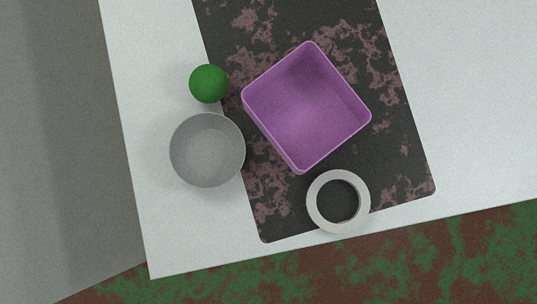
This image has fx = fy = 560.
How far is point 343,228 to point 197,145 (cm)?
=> 28.7 cm.
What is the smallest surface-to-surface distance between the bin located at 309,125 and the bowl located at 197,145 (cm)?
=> 3.0 cm.
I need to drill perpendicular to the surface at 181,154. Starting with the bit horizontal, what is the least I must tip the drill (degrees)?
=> 40 deg.
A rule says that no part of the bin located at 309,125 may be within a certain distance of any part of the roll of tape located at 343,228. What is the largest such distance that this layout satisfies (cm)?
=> 1.9 cm.
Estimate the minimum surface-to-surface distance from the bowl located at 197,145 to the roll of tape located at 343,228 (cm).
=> 12.0 cm.
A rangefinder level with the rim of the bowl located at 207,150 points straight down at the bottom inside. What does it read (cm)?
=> 4.1 cm.
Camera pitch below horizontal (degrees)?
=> 85 deg.
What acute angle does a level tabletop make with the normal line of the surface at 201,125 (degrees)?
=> 39 deg.
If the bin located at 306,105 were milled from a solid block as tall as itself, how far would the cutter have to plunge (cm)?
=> 10.3 cm.
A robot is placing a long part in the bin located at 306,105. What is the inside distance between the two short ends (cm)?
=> 15.9 cm.
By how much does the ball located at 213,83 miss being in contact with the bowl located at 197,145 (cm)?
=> 1.9 cm.
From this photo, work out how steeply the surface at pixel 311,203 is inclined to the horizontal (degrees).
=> 0 deg.
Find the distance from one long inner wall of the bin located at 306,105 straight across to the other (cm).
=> 14.3 cm.
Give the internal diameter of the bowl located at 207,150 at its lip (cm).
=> 12.5 cm.
